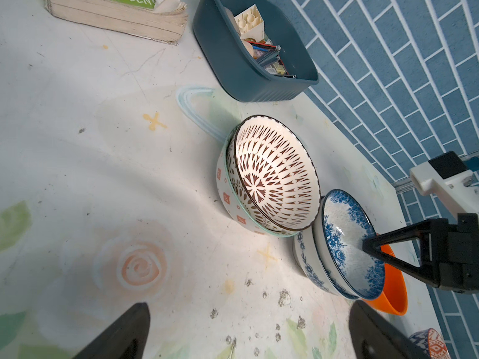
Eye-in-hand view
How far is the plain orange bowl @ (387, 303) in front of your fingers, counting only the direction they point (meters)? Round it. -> 0.11 meters more.
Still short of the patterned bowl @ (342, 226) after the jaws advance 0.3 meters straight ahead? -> no
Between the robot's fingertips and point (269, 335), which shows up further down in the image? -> In the image, point (269, 335) appears further down.
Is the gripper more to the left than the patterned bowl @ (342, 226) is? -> yes
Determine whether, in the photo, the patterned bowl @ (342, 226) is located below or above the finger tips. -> In the photo, the patterned bowl @ (342, 226) is above the finger tips.
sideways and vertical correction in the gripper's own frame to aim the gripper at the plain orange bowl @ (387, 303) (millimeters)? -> Move the gripper 180 millimeters right and 158 millimeters down.
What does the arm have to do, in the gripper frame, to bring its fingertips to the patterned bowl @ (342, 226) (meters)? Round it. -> Measured from the fingertips in the gripper frame, the patterned bowl @ (342, 226) lies 0.13 meters right, 0.09 meters down and 0.18 meters forward.
